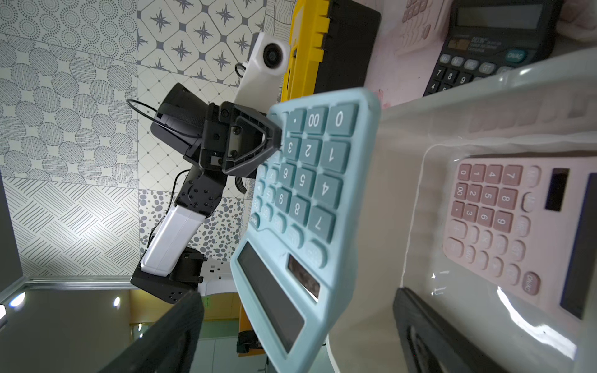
Q1. When painting this scene from back to front, would the light blue calculator seen at column 293, row 263 be painted after the black calculator seen at column 500, row 33?
A1. yes

Q2. If this image is rotated 90 degrees counterclockwise, would the black calculator seen at column 500, row 33 end up below or above the gripper?
A2. above

Q3. After turning the image 90 degrees clockwise, is the light blue calculator seen at column 293, row 263 below or above the pink calculator seen at column 521, row 231?
A3. above

Q4. If motion from the light blue calculator seen at column 293, row 263's position to the black calculator seen at column 500, row 33's position continued one more equal step, would it end up to the right or left of the black calculator seen at column 500, row 33?
A4. right

Q5. If an object at the centre and the pink calculator seen at column 521, row 231 were listed from right to left, would the pink calculator seen at column 521, row 231 be listed after or before the centre object?
A5. before

